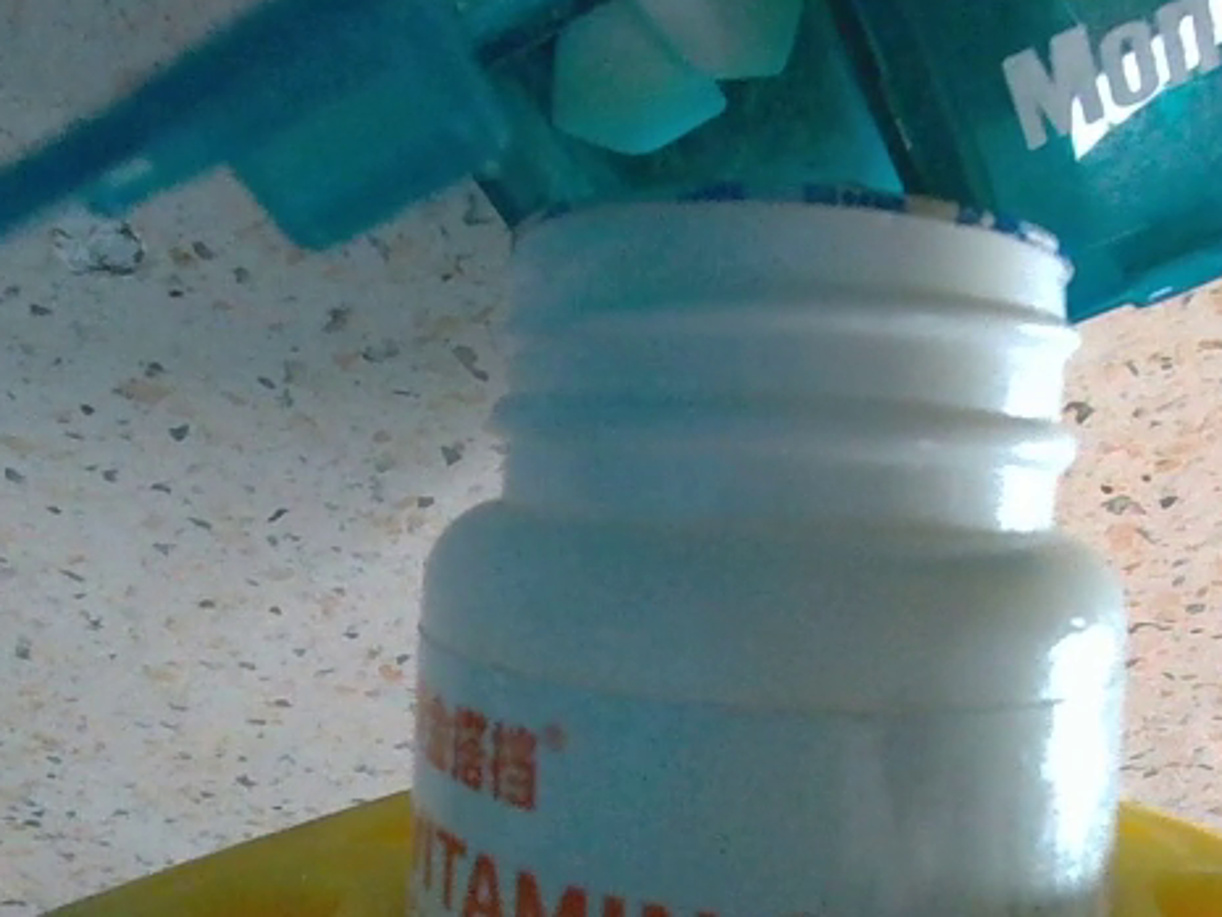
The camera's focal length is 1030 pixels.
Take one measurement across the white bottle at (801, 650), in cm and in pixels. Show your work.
True size: about 3.8 cm
Endpoints: (424, 634), (1120, 665)
Size in the image = sqrt((1120 - 424)^2 + (665 - 634)^2) = 697 px
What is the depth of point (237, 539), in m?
0.125
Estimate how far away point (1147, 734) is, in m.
0.163
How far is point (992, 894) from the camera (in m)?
0.049
